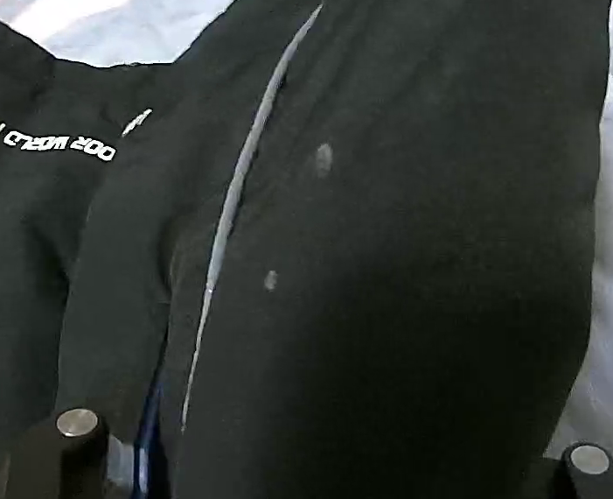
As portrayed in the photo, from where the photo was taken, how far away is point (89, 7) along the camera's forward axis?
601 mm

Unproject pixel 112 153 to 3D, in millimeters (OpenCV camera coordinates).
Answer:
(-70, -34, 184)

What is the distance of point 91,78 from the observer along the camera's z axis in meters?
0.211

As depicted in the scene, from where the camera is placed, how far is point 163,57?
48.6 centimetres

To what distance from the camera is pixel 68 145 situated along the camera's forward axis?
186mm

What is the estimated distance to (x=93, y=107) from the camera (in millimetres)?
199

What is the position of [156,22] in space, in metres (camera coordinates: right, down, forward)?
(-0.162, -0.246, 0.531)

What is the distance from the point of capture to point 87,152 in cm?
18.4

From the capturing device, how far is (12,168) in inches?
7.17

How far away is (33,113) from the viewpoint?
202mm

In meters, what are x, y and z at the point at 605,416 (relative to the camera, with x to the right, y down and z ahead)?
(0.138, 0.080, 0.212)

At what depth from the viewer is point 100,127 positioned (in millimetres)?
192
